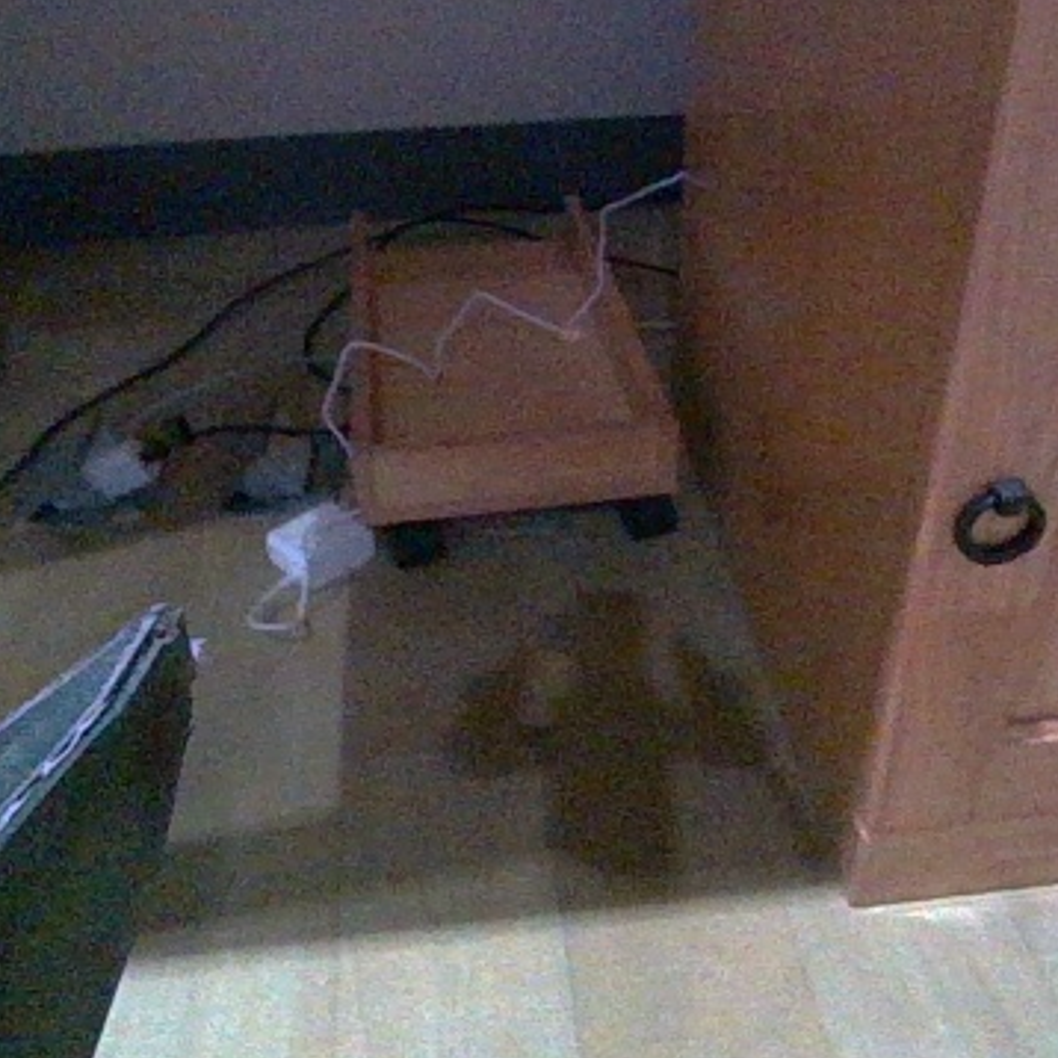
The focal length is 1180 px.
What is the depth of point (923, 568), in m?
0.521
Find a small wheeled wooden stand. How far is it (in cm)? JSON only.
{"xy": [574, 397], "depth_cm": 101.1}
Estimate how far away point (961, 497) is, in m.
0.502
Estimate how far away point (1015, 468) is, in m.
0.496
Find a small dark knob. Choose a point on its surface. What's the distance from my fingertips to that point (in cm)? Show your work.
Where the fingertips would meet: pixel (657, 653), depth ≈ 10.0 cm
Small dark knob: pixel (1009, 495), depth ≈ 49.4 cm
Ahead = object depth − fingertip depth = 49.4 − 10.0 = 39.4 cm
Right of the fingertips ≈ 17.9 cm
Down from the fingertips ≈ 2.2 cm
Straight-line distance = √(ahead² + right² + down²) = √(39.4² + 17.9² + 2.2²) = 43.3 cm
